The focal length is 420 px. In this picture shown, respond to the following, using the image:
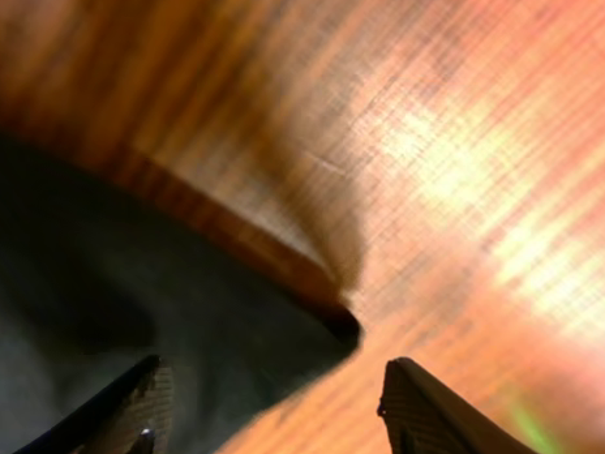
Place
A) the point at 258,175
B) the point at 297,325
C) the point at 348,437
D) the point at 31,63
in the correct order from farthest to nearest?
the point at 348,437 → the point at 297,325 → the point at 258,175 → the point at 31,63

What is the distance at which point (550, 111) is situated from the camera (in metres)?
0.090

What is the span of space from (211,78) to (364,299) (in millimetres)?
67

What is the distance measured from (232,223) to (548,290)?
0.310ft

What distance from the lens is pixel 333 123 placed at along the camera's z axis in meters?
0.081

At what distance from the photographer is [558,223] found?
0.361 ft

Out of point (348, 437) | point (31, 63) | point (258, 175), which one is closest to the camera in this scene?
point (31, 63)

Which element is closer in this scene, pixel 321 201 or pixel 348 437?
pixel 321 201

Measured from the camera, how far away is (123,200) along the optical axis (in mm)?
79

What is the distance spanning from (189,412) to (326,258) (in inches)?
2.40

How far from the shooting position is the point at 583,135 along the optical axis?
0.096 metres

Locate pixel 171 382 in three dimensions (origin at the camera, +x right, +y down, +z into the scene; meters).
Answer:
(-0.034, 0.040, 0.107)

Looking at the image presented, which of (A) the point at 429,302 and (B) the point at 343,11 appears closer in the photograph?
(B) the point at 343,11

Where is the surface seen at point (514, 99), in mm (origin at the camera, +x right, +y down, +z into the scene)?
(42, -26, 87)

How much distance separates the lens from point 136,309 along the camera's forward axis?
93 millimetres

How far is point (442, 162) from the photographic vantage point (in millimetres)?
92

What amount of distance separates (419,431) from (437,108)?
0.060 meters

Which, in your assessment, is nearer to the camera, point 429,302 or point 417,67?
point 417,67

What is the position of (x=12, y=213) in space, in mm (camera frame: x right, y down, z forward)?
(-53, -3, 74)

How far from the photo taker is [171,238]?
0.280ft

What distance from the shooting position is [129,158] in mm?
76

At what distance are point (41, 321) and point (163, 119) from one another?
0.055 m

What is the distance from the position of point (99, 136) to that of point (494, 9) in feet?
0.239
